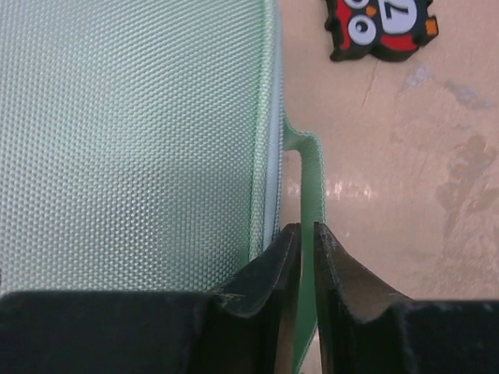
Input: Give the straight-line distance between the lid at (x=130, y=125) and the tool tip. Report lengths in m. Round it. Just the number.
Output: 0.08
Input: What's the fingertip-to-target distance if the target is the small black-and-red owl gadget at (x=378, y=15)? Report lengths in m. Round it. Just the number.
Output: 0.15
